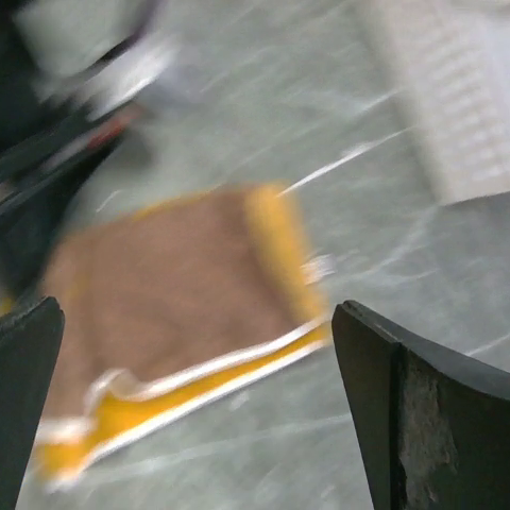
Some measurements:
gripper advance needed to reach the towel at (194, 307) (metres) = 0.083
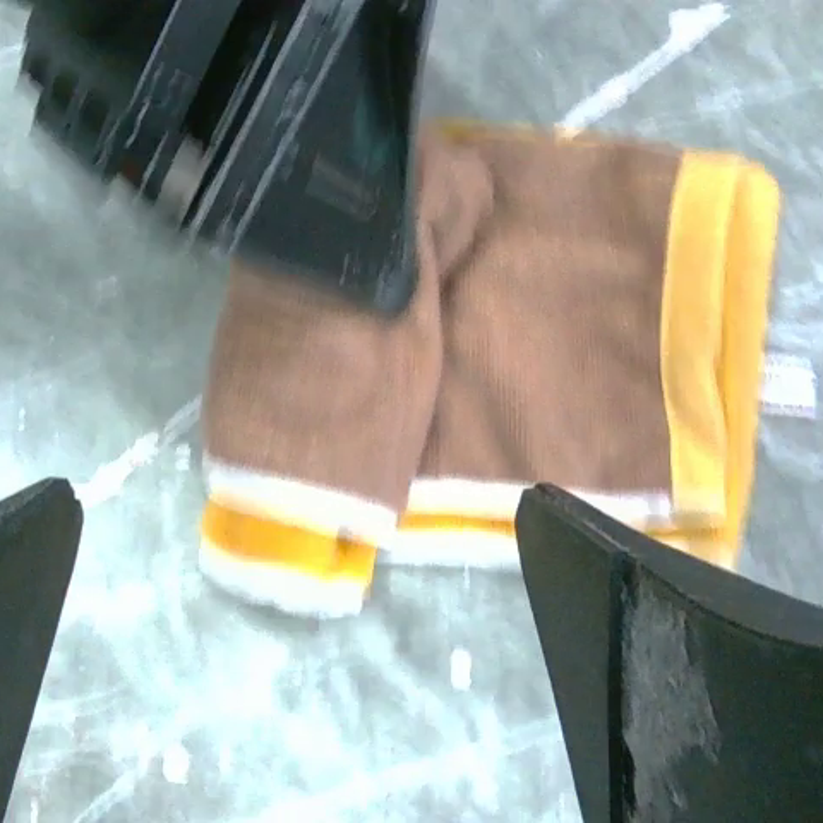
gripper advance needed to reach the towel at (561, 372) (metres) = 0.069
